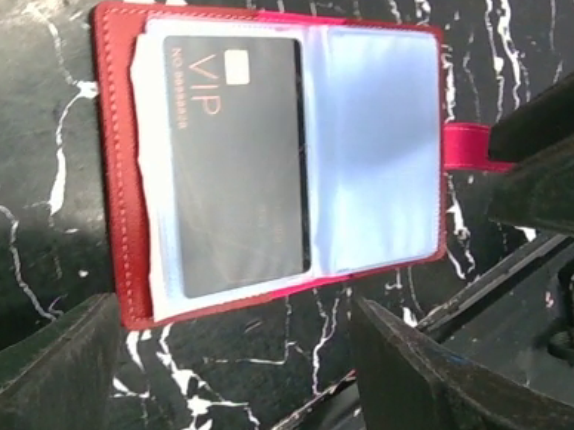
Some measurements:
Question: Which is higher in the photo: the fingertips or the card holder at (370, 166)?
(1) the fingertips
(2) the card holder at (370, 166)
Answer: 2

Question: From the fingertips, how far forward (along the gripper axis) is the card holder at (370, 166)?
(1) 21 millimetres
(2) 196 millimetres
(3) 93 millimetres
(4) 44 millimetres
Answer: 3

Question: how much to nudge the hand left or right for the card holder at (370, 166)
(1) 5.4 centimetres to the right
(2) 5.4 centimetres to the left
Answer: 1

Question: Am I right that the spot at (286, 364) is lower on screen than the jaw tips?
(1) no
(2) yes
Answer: 2

